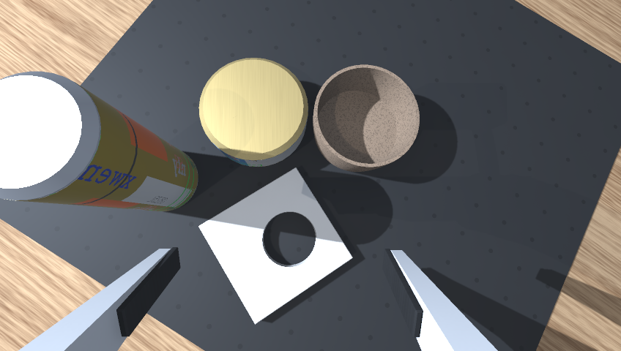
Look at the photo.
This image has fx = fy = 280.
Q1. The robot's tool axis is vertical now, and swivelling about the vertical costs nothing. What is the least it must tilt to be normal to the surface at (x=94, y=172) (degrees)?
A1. 90

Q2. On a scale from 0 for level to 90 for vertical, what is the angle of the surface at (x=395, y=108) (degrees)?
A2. 83

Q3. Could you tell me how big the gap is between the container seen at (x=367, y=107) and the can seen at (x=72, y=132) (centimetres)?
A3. 10

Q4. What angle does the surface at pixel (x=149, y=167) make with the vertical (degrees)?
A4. 0

